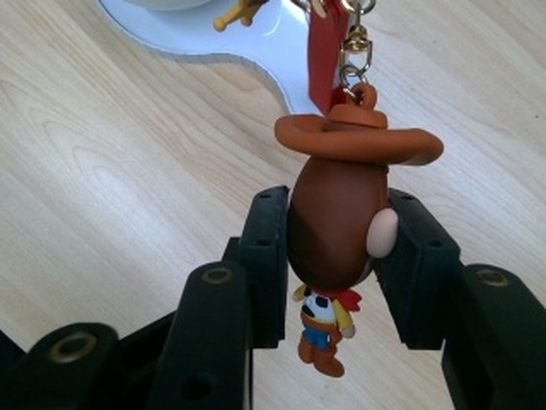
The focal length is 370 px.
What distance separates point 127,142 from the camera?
286mm

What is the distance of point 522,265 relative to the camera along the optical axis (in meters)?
0.262

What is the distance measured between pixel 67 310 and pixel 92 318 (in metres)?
0.020

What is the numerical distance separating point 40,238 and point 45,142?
72 mm

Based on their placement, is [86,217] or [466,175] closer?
[466,175]

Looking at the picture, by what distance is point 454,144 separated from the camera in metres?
0.267

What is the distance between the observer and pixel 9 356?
353 millimetres

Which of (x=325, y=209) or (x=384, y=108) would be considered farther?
(x=384, y=108)

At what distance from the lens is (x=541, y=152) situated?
0.262 m

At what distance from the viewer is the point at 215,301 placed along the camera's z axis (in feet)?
0.215

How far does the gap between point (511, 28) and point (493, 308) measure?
0.292m

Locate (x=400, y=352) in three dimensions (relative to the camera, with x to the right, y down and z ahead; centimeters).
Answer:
(9.5, 11.0, 26.8)

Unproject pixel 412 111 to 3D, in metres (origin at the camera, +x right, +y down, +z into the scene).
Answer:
(0.104, -0.070, 0.270)

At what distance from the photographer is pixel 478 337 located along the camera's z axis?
0.059 metres

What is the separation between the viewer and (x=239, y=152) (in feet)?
0.916

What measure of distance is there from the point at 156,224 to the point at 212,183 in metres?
0.052

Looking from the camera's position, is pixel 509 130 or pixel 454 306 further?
pixel 509 130

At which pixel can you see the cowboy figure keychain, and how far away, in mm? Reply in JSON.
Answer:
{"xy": [338, 212], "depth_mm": 88}
